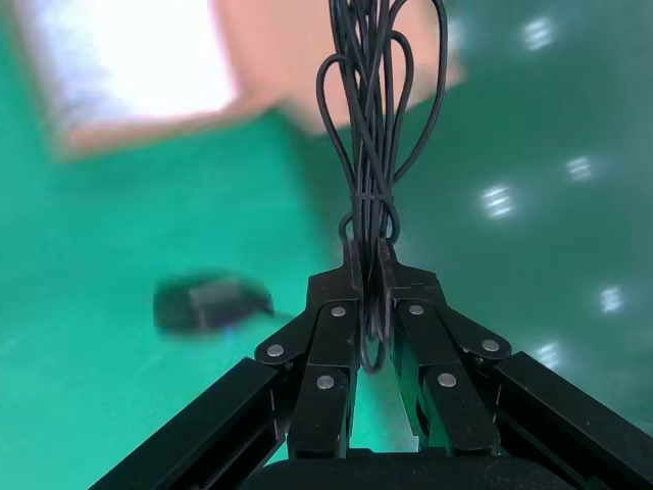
camera range to the spot at pixel (210, 38) (millimetres) = 424
camera range to the spot at pixel (115, 71) (millimetres) = 379
camera range to the spot at pixel (511, 300) (millimetres) = 643
camera range to the spot at pixel (118, 289) (millimetres) = 368
camera range to the spot at pixel (297, 262) (millimetres) = 457
camera range to the spot at pixel (284, 184) (millimetres) = 458
distance between the spot at pixel (118, 289) and the spot at pixel (511, 300) (millimetres) = 522
